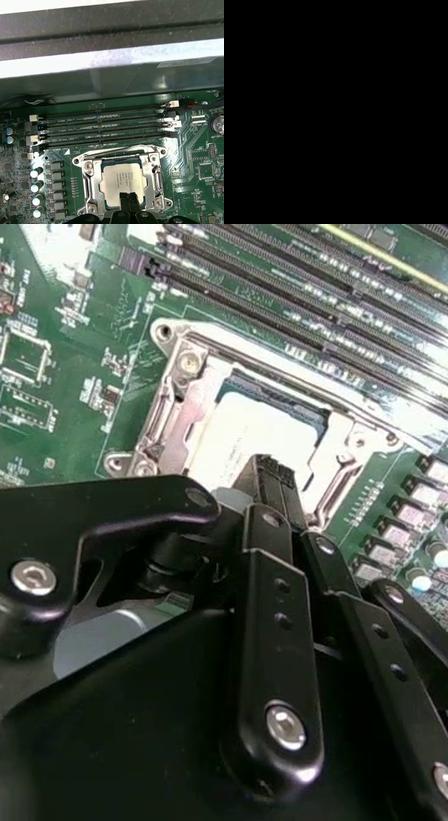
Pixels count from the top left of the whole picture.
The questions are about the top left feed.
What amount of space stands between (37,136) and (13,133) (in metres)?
0.04

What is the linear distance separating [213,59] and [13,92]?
0.462ft

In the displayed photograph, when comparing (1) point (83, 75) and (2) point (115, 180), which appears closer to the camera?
(1) point (83, 75)

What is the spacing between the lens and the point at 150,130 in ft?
0.66

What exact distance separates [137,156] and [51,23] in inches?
6.56

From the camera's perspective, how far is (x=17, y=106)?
195 millimetres

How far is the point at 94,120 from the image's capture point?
0.20 m

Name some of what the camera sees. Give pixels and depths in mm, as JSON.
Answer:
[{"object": "small capacitors", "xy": [37, 187], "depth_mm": 186}, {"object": "cpu cover", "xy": [89, 179], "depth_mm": 192}, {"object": "green motherboard", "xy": [210, 158], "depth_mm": 205}]

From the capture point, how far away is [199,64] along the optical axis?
0.11 m

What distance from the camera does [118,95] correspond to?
7.74 inches

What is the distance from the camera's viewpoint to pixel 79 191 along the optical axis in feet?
0.64

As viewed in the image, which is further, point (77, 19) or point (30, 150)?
point (30, 150)

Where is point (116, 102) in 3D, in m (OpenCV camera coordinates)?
(0.005, -0.011, 0.204)

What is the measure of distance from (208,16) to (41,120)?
174 millimetres

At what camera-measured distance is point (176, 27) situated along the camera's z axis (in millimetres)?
56

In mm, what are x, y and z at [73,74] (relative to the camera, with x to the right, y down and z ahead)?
(-23, -23, 112)

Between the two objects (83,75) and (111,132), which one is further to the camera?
(111,132)

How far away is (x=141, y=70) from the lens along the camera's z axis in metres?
0.11
